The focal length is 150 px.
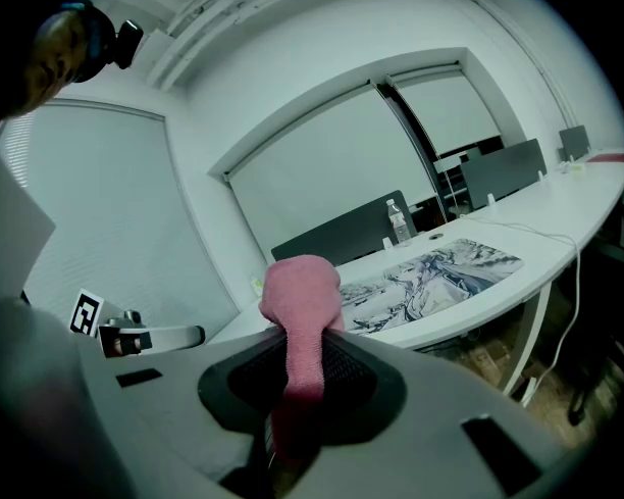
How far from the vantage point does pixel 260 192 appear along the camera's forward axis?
3.493ft

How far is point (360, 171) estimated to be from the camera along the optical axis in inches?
34.26

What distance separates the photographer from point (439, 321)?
0.773ft

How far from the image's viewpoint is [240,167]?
106.0 centimetres

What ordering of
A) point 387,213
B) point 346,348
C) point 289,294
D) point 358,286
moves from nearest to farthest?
point 346,348
point 289,294
point 358,286
point 387,213

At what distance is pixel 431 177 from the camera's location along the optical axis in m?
0.766

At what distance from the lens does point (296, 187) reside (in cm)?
99.2

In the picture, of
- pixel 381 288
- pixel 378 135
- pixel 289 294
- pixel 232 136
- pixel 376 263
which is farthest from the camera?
pixel 232 136

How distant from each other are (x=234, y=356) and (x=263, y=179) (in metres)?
1.170

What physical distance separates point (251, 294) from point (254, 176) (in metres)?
0.861

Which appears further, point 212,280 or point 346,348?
point 212,280

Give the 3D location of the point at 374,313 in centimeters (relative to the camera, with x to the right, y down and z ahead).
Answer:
(16.0, 16.3, 36.3)

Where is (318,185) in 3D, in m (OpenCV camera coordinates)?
(0.044, -0.415, 0.954)

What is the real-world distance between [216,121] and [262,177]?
2.021ft

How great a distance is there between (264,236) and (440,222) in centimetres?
127.7

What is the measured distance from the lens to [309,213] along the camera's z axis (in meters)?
1.014

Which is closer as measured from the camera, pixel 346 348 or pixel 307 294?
pixel 346 348

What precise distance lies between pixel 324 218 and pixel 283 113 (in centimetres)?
75.1

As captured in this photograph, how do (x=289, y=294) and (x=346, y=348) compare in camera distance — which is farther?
(x=289, y=294)

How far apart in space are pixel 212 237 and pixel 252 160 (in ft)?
2.095

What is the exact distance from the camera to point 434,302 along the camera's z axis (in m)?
0.287

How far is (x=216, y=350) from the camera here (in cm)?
6.0

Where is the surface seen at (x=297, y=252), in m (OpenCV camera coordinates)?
(-0.087, 0.018, 0.904)
